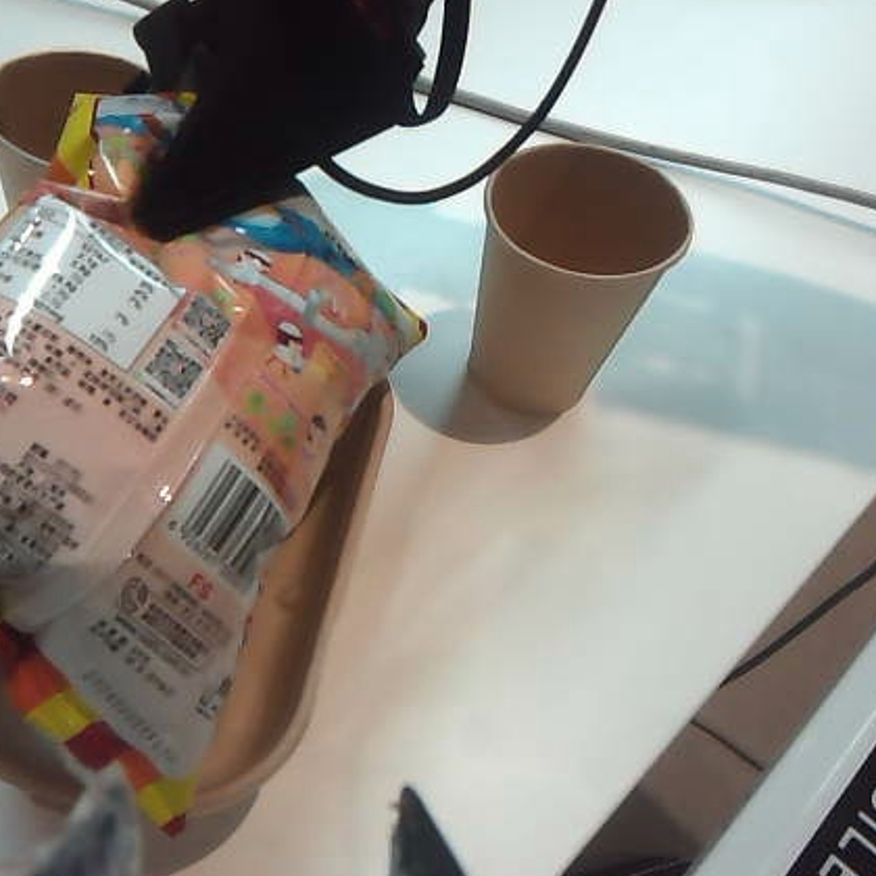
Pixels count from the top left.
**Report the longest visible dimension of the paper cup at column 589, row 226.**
Looks like 10.5cm.

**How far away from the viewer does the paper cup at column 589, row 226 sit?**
Maybe 38.6cm.

